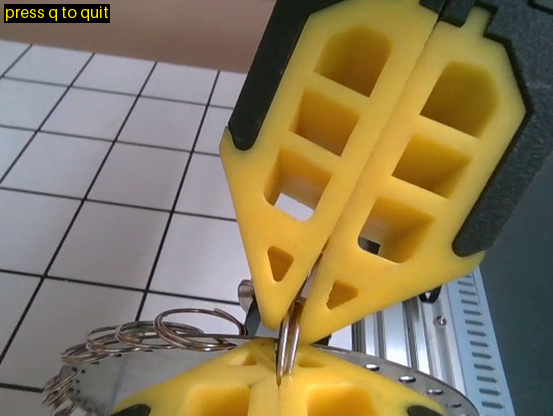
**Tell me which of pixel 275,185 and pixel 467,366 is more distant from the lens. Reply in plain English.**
I think pixel 467,366.

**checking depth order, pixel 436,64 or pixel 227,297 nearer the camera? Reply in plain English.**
Pixel 436,64 is closer.

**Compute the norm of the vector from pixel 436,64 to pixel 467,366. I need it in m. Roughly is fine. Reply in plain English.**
I'd say 0.38 m.

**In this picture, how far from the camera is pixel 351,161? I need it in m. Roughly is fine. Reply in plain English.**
0.07 m, roughly.

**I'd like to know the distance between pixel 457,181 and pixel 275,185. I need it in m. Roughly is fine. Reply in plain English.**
That's roughly 0.03 m.

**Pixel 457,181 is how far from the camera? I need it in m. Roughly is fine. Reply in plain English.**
It's roughly 0.07 m from the lens.

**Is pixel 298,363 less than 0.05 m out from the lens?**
no

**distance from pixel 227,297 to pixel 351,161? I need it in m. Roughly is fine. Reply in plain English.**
I'd say 0.34 m.

